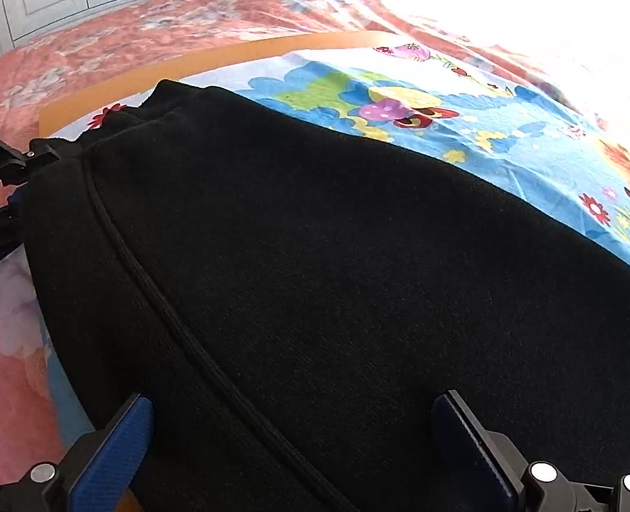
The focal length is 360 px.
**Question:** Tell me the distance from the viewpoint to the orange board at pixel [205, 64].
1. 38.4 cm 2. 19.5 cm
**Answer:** 1

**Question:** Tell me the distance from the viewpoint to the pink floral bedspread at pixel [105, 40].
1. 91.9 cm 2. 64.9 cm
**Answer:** 2

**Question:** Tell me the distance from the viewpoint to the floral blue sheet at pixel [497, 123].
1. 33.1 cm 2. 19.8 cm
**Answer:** 1

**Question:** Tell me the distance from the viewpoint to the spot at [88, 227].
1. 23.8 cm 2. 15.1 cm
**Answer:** 2

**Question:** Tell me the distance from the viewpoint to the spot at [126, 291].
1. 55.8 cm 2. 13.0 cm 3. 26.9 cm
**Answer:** 2

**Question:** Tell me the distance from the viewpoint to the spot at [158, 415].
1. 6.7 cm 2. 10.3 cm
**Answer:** 2

